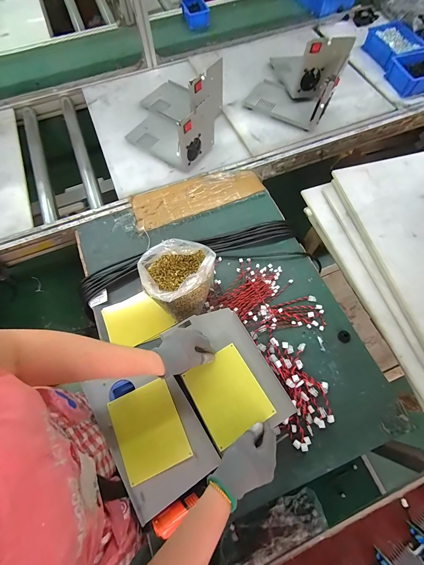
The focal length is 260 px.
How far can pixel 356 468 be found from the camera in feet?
2.818

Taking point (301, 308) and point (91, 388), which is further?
point (301, 308)

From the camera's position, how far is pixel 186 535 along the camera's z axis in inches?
13.80

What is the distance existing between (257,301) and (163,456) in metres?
0.397

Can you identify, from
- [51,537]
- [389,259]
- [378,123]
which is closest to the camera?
[51,537]

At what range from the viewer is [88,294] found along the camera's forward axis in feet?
2.293

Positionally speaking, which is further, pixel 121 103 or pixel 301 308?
pixel 121 103

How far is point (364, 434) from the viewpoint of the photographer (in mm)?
561

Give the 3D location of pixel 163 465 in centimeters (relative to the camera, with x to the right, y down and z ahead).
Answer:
(-9.1, 34.3, 48.3)

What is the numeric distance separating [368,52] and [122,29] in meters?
1.070

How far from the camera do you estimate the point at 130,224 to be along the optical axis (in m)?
0.779

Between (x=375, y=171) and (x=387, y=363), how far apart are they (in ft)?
2.979

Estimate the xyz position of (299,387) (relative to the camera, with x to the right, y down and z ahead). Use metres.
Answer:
(0.198, 0.237, 0.582)

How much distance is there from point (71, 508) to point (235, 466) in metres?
0.255

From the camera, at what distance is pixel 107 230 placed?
77.4 centimetres

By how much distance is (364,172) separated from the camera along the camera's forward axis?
702mm

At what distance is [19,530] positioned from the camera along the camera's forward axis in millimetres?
198

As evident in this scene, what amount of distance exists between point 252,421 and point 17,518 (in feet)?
1.212

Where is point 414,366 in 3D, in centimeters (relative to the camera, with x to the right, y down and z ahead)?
(42.3, 17.6, 53.8)

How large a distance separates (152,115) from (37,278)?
3.686 feet

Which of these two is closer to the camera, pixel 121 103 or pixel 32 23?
pixel 121 103

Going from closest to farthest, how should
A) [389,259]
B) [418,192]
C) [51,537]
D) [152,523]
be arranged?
[51,537] < [152,523] < [389,259] < [418,192]

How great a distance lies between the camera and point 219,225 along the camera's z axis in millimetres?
793
